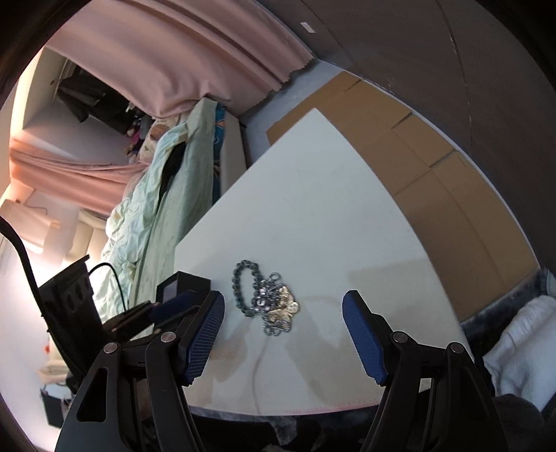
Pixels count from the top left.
Out of point (168, 100) and point (441, 288), closest to the camera is point (441, 288).
Comparing point (372, 226) and point (326, 151), the smaller distance from the camera belongs to point (372, 226).
Checking point (369, 267) against point (420, 331), the farther from the camera turns out to be point (369, 267).
